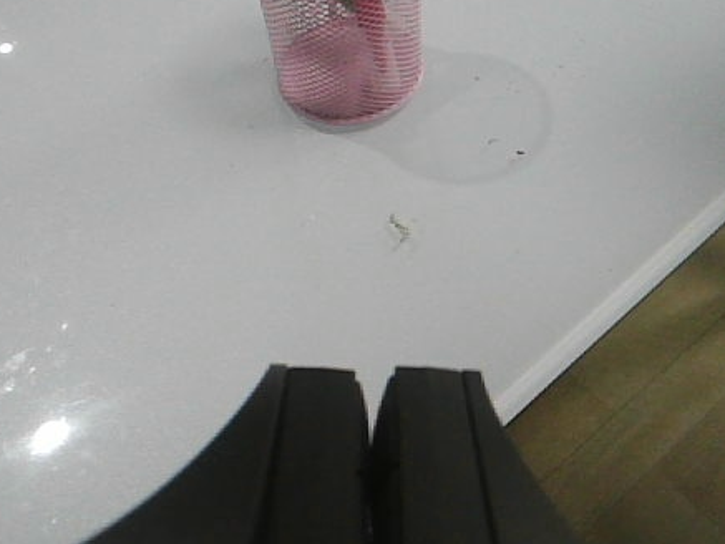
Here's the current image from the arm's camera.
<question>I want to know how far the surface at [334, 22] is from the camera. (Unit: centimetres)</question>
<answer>around 37.3 centimetres</answer>
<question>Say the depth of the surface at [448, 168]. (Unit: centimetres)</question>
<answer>around 40.7 centimetres</answer>
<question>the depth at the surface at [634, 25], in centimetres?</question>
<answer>around 44.9 centimetres</answer>
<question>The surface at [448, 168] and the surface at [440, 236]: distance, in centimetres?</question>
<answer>around 4.2 centimetres</answer>
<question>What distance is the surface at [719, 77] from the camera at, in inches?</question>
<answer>around 16.6 inches</answer>
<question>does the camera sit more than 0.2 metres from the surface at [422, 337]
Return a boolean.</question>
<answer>true</answer>
